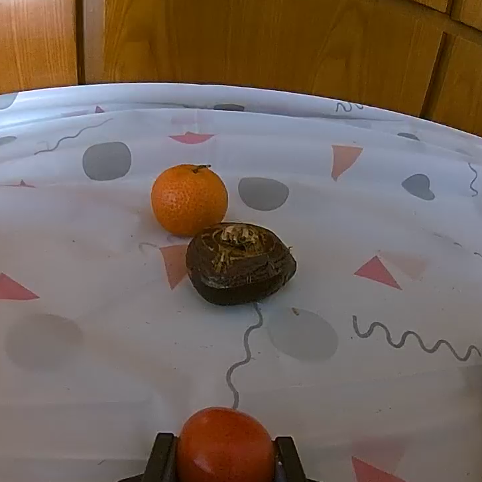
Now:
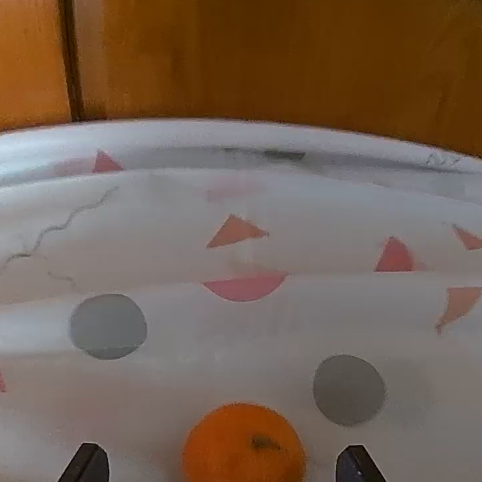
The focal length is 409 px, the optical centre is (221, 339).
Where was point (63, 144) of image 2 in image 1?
[72, 96]
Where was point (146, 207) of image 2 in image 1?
[131, 126]
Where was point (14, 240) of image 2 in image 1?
[39, 144]
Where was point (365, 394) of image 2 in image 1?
[275, 194]
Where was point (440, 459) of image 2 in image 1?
[338, 231]
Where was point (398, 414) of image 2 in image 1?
[302, 207]
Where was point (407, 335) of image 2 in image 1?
[307, 174]
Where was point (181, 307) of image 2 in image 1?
[153, 147]
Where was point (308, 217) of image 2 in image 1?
[241, 131]
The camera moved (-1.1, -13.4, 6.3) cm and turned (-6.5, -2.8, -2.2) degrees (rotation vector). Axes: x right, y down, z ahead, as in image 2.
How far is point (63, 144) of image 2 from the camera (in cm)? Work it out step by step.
Match in image 1: (72, 96)
Lens distortion: too large to triangulate
Depth ≈ 22.3 cm
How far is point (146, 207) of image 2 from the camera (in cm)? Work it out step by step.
Match in image 1: (131, 126)
Lens distortion: too large to triangulate
Depth ≈ 21.0 cm
